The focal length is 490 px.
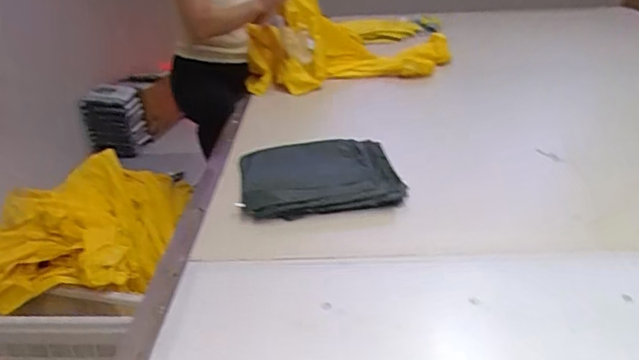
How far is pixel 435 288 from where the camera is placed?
0.735m

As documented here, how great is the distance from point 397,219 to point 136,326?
2.652 ft

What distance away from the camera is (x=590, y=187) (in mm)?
1204

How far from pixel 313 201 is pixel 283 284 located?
0.211 m

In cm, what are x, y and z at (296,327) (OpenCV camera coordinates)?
(-3.3, 21.4, 71.5)

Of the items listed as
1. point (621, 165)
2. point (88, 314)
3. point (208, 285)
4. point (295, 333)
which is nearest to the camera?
point (295, 333)

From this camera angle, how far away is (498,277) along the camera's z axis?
2.410ft

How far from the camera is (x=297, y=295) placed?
0.761 metres

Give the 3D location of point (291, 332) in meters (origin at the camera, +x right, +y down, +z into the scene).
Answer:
(-0.040, 0.219, 0.712)

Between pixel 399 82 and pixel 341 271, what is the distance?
107.9cm

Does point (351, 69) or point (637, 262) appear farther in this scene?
point (351, 69)

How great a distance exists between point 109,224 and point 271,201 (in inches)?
31.16

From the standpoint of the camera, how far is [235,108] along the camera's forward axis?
159.3 centimetres

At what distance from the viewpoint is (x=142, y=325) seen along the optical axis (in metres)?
1.315

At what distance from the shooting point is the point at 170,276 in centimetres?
81.5

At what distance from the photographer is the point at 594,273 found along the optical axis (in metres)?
0.720

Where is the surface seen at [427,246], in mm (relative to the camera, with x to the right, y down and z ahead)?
(188, 115, 856)

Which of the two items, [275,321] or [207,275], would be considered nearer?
[275,321]

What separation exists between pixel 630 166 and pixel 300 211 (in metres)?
0.816

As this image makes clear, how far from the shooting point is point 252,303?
30.16 inches

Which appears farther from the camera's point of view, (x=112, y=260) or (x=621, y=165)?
(x=112, y=260)

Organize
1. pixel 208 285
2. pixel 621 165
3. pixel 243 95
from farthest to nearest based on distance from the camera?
pixel 243 95 > pixel 621 165 > pixel 208 285
